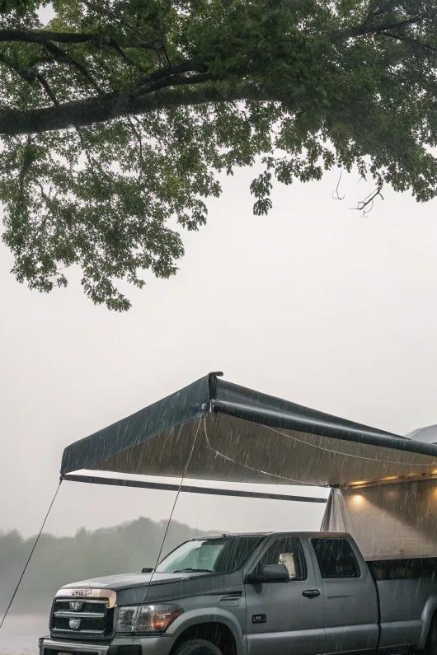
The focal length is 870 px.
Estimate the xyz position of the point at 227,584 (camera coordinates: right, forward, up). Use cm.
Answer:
(11, 898, -261)

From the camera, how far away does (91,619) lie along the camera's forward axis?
8742 millimetres

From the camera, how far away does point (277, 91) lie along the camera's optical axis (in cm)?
1136

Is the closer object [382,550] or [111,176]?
[382,550]

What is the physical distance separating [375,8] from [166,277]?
614 cm

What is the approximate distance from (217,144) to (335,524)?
6.57 m

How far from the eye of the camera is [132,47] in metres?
12.4

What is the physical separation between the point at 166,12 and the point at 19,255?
627 centimetres

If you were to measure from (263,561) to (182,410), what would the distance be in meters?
2.63

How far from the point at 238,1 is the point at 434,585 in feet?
26.4

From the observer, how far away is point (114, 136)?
1528 cm

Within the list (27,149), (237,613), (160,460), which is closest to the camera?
(237,613)

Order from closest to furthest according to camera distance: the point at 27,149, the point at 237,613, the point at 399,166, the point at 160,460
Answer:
the point at 237,613 → the point at 160,460 → the point at 399,166 → the point at 27,149

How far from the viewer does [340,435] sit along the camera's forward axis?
28.1ft

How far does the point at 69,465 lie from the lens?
963 centimetres

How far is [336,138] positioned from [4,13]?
15.8 ft

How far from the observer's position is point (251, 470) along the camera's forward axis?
11923mm

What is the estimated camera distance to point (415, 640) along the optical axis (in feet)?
34.8

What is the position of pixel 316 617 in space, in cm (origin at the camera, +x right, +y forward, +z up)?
(108, 962, -319)

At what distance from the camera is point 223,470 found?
1212cm

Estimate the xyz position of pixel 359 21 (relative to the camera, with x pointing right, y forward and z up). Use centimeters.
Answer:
(217, 1313, 475)

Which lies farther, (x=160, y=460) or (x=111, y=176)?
(x=111, y=176)

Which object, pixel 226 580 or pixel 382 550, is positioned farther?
pixel 382 550
